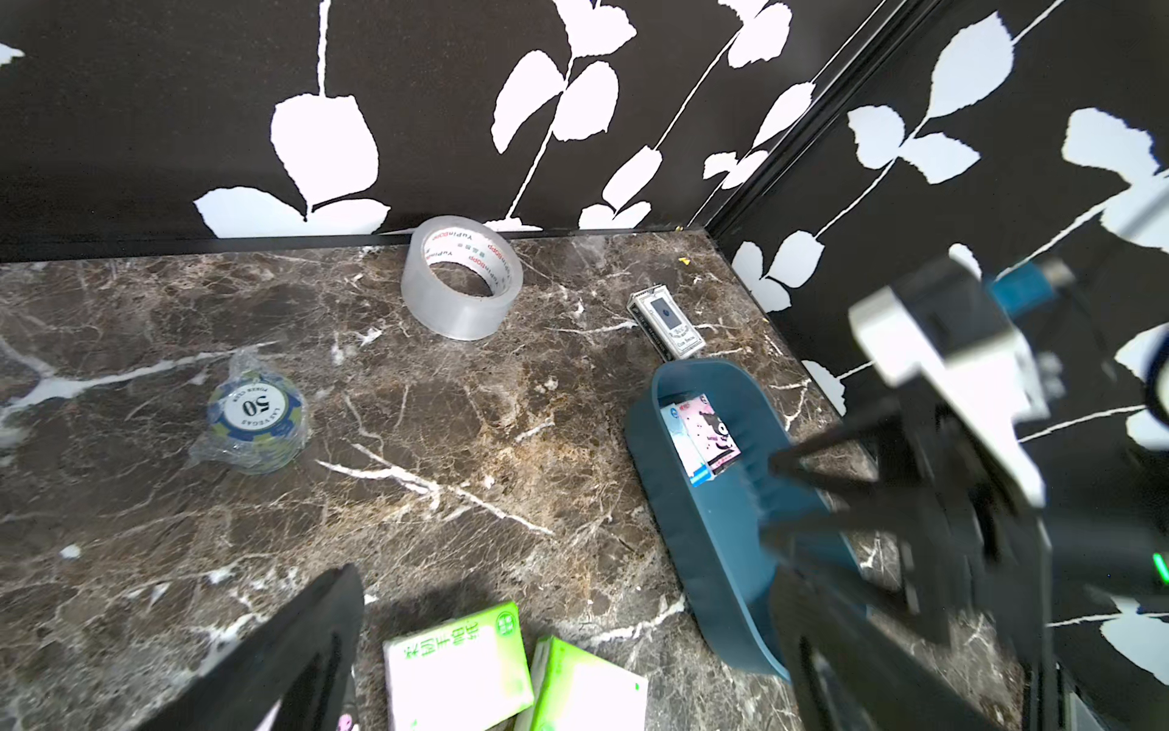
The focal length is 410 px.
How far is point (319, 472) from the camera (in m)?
0.26
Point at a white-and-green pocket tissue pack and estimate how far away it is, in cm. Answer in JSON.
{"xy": [456, 668], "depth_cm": 22.2}
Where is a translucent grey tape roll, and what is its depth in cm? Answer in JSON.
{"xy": [460, 315], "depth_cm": 34.3}
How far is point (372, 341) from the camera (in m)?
0.32
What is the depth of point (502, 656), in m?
0.23
